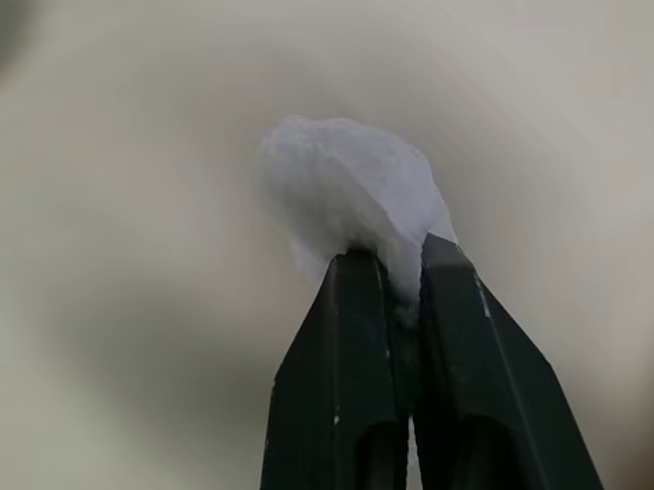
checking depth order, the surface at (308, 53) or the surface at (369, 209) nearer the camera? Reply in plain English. The surface at (369, 209) sits closer.
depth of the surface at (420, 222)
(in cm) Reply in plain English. Estimated at 7.9 cm.
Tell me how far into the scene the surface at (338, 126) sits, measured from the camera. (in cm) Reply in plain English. I'd estimate 8.7 cm.
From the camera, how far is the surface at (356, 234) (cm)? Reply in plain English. About 8.1 cm from the camera.
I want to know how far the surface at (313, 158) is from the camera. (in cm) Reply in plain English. Roughly 8.4 cm.
